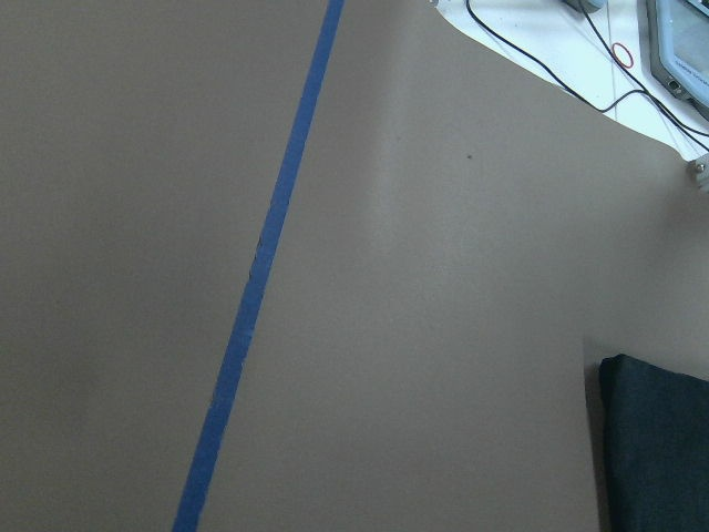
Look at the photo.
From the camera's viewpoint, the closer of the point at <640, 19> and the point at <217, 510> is the point at <217, 510>.
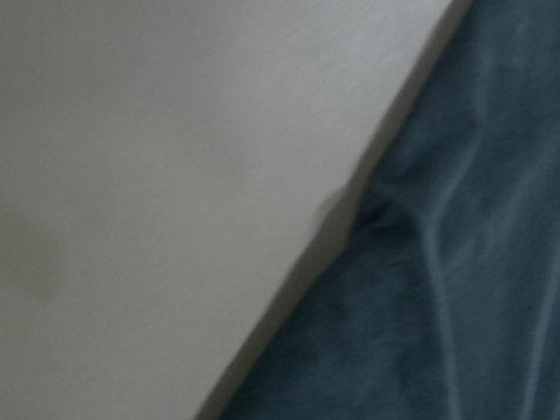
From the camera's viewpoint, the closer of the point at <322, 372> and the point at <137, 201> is the point at <137, 201>.
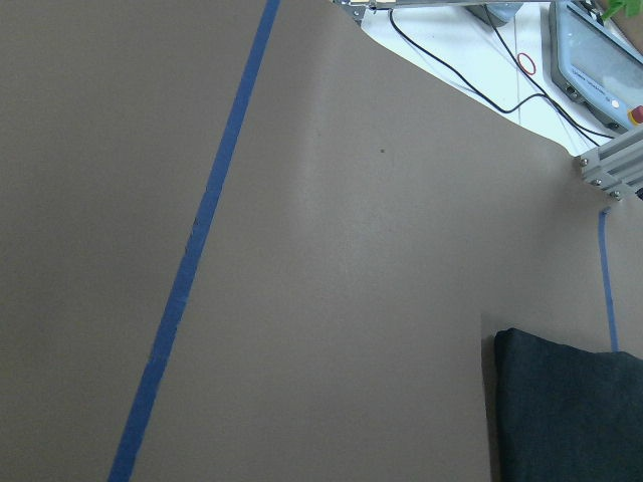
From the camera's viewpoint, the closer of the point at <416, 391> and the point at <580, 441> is the point at <416, 391>.
